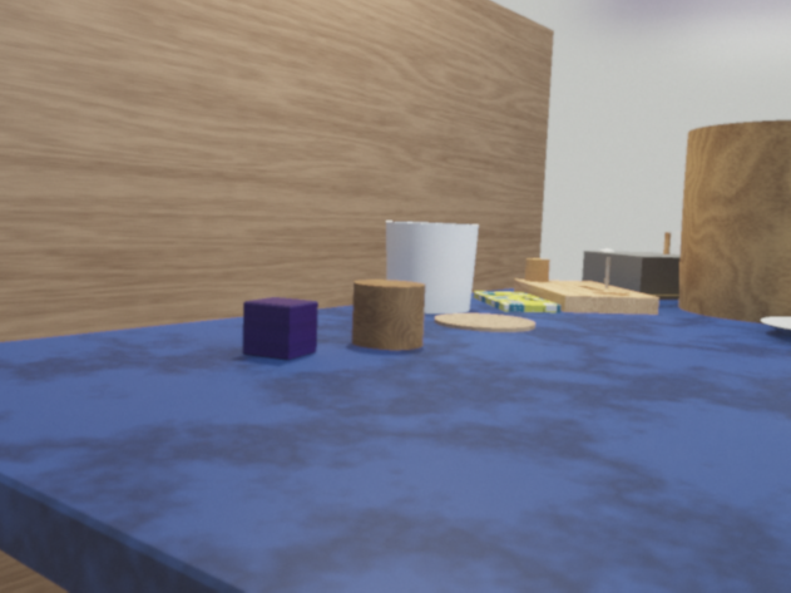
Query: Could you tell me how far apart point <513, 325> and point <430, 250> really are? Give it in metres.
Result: 0.131 m.
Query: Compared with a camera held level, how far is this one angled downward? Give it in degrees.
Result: 6°.
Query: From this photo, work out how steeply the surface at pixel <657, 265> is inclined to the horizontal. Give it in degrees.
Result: 90°.
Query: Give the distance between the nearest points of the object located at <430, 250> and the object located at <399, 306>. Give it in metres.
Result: 0.170 m.
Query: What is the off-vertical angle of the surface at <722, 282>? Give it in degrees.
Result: 3°.
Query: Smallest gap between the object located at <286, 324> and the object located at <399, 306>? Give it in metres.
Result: 0.044 m.
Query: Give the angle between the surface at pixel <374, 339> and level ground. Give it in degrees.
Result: 90°.
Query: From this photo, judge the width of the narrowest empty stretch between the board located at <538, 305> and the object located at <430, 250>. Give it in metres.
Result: 0.036 m.
